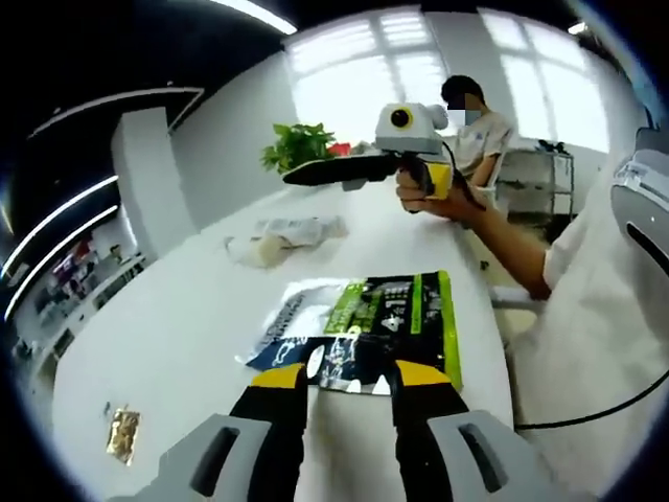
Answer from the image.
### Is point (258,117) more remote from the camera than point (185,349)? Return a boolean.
true

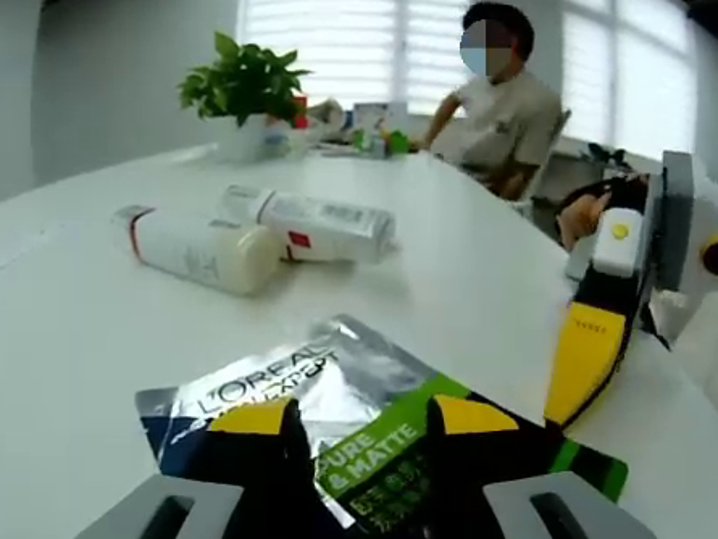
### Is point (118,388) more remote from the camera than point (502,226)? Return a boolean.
false

